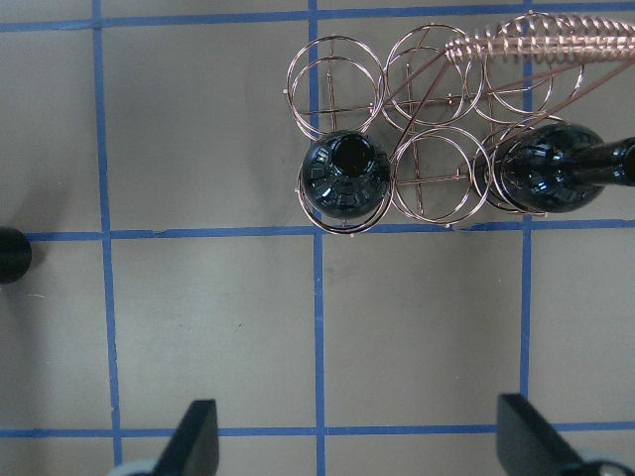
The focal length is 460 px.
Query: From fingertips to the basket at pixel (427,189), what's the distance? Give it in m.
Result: 0.393 m
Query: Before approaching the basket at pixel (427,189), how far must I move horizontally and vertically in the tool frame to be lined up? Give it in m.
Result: right: 0.109 m and up: 0.079 m
